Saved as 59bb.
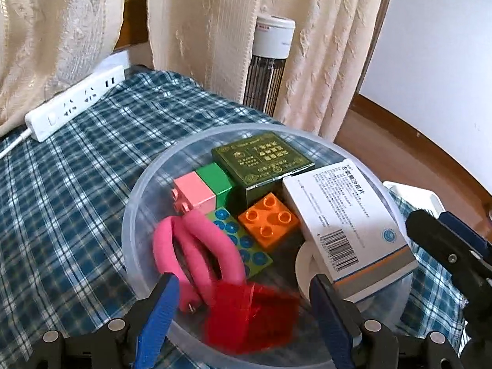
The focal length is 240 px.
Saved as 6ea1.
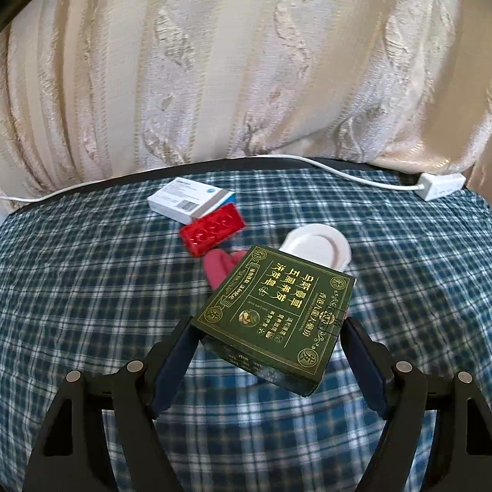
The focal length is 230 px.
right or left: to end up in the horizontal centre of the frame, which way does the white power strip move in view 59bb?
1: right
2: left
1: right
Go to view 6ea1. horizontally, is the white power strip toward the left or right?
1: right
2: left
1: right
